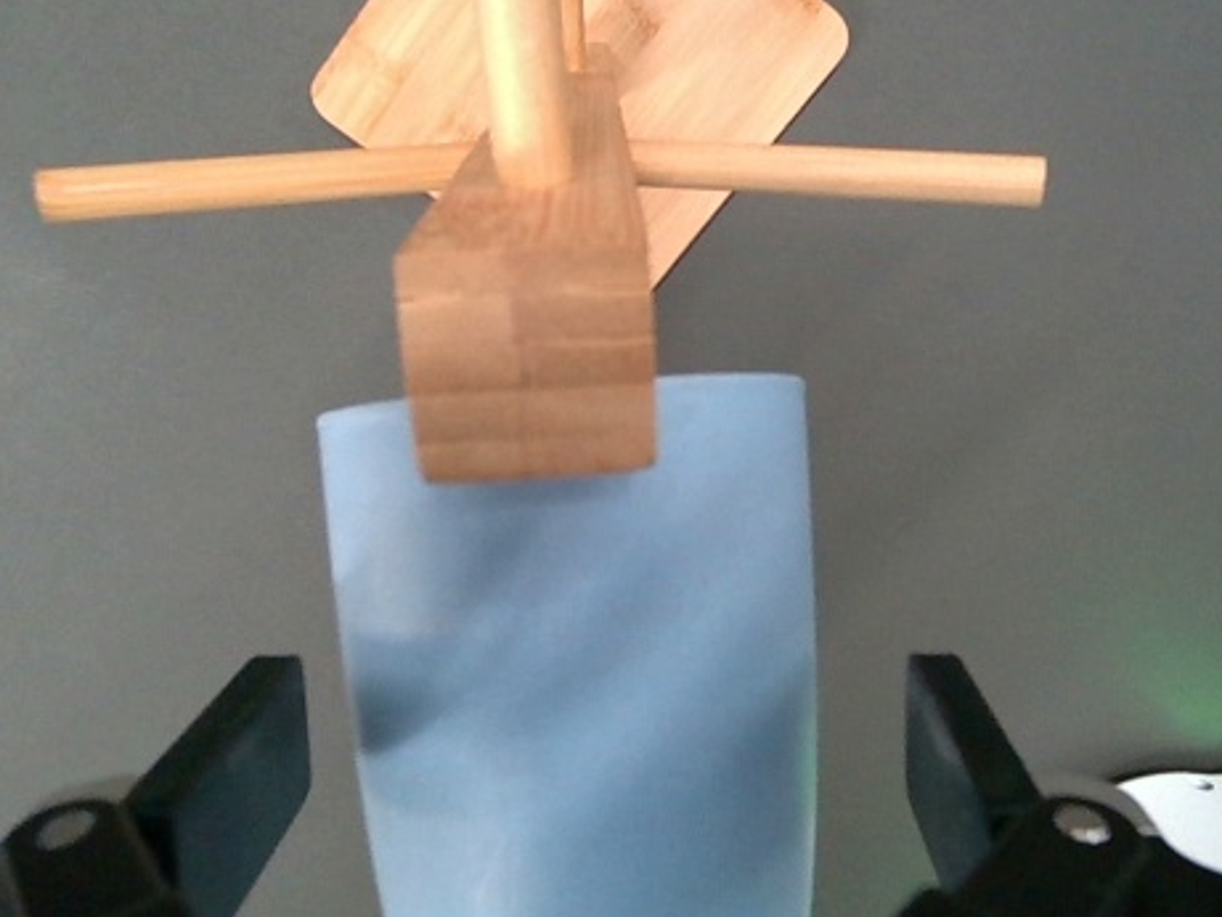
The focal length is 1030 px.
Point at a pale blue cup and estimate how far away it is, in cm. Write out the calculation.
Location: (584, 682)
Edge pixels: (350, 688), (811, 665)
Size in pixels = sqrt((811 - 350)^2 + (688 - 665)^2) = 462 px
Real size: about 6.6 cm
Distance = focal length * real size / size in pixels = 1030 * 6.6 / 462 = 14.7 cm
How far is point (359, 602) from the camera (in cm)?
13.7
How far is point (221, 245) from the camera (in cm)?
43.9
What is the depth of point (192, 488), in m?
0.47
